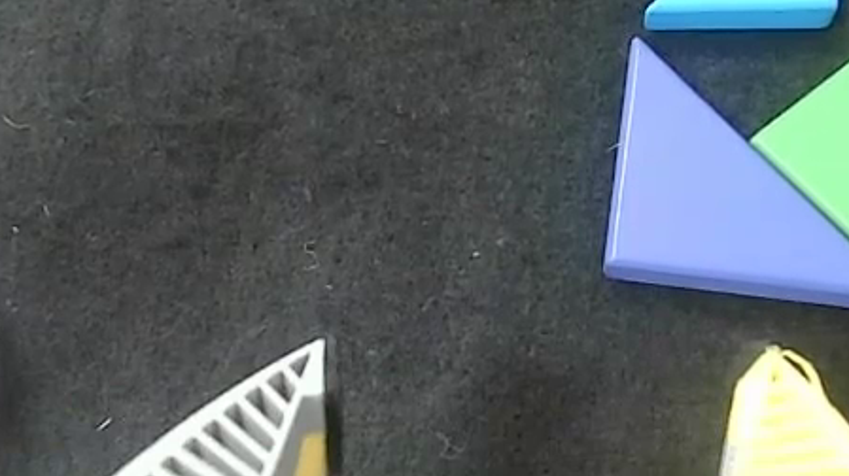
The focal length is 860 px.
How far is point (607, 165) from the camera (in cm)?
16.5
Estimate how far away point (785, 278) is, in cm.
14.1
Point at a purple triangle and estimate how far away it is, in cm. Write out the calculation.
Location: (706, 218)
Opposite edges: (659, 284), (773, 166)
Apparent size = sqrt((773 - 659)^2 + (284 - 166)^2) = 164 px
True size ≈ 2.8 cm
Depth = focal length * true size / apparent size = 860 * 2.8 / 164 = 14.7 cm
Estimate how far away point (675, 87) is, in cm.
15.6
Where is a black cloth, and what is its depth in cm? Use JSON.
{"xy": [239, 61], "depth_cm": 19.1}
